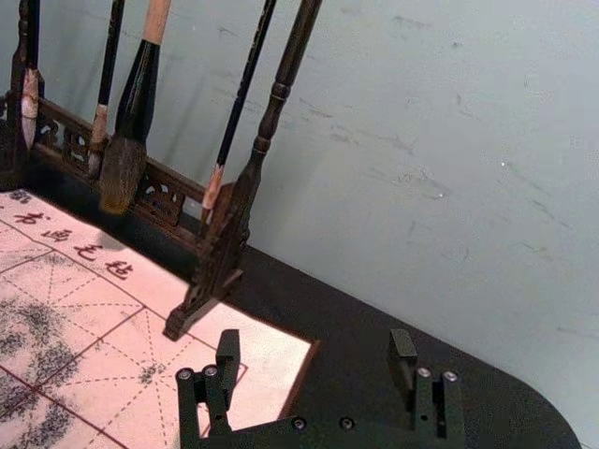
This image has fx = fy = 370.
Measured from the camera, the closer of point (20, 358) and point (362, 21) is point (20, 358).
The range from the camera to point (584, 53) is 30.5 centimeters.
Point (187, 222) has a depth from the camera of 42.4 centimeters.
The z-distance from the camera to point (215, 98) is 41.1 centimeters.
The image puts point (557, 323) at a depth of 37.3 centimeters.
